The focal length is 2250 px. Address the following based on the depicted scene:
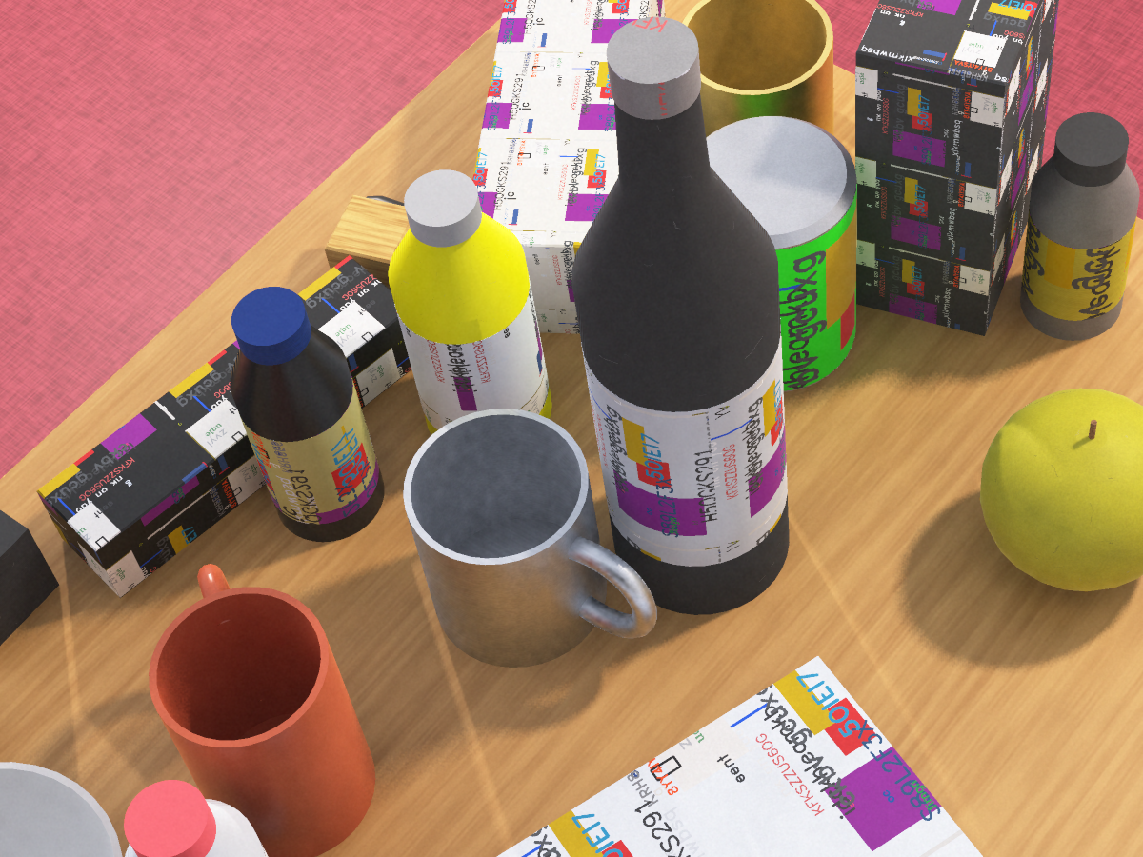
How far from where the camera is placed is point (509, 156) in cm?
102.8

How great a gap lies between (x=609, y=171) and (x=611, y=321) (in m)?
0.224

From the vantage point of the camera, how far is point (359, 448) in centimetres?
96.3

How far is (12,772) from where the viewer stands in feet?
2.980

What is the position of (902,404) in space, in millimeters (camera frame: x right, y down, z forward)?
(148, -11, 1008)

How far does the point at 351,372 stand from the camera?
1.013 metres

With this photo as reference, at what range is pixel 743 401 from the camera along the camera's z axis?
84.1cm

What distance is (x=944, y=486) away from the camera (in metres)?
0.981

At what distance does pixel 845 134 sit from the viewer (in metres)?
1.102

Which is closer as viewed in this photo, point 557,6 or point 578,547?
point 578,547

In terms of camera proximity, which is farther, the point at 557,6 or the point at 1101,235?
the point at 557,6

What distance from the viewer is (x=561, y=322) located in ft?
3.417

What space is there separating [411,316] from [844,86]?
30.0cm

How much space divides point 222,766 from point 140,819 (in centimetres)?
5.4

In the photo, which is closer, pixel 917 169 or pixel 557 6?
pixel 917 169

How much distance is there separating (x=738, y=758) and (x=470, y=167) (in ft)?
1.183

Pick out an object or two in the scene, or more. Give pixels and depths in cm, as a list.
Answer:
- box [948,151]: 93.3 cm

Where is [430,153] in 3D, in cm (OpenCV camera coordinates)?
(-7.0, -13.7, 112.2)
